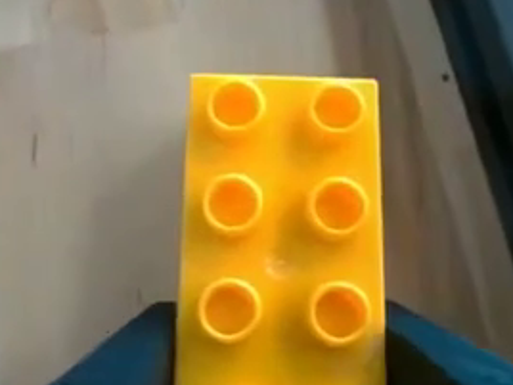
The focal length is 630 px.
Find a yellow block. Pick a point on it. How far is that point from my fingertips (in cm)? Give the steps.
Where the fingertips would meet: at (288, 336), depth ≈ 10.9 cm
Yellow block: at (280, 311), depth ≈ 9.2 cm
Ahead = object depth − fingertip depth = 9.2 − 10.9 = -1.7 cm
Right of the fingertips ≈ -0.3 cm
Down from the fingertips ≈ -0.7 cm
Total distance = √(ahead² + right² + down²) = √((-1.7)² + (-0.3)² + (-0.7)²) = 1.9 cm
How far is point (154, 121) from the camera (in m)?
0.117
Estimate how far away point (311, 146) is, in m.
0.097
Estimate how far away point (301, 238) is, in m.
0.094
